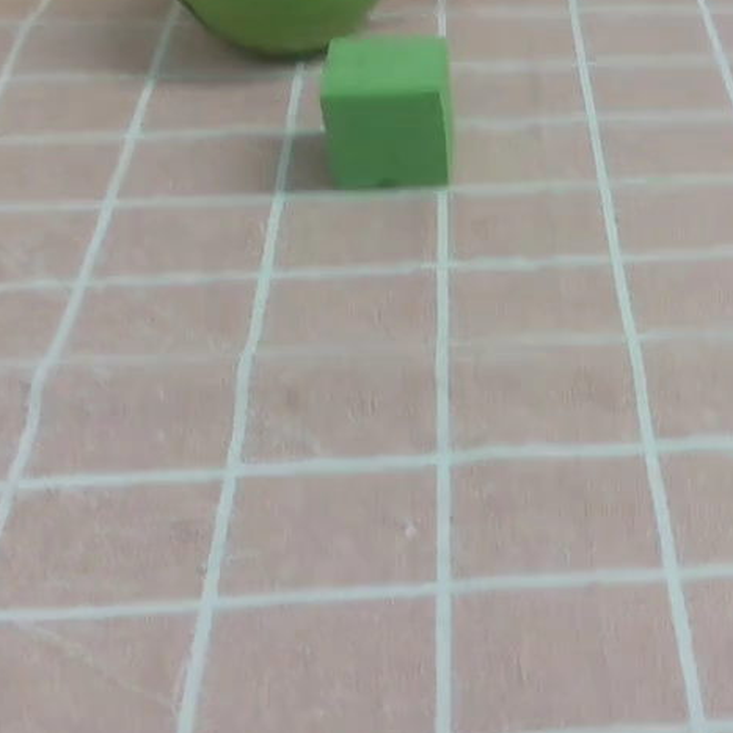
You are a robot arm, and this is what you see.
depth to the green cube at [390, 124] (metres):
0.406
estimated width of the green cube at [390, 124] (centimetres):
3.6
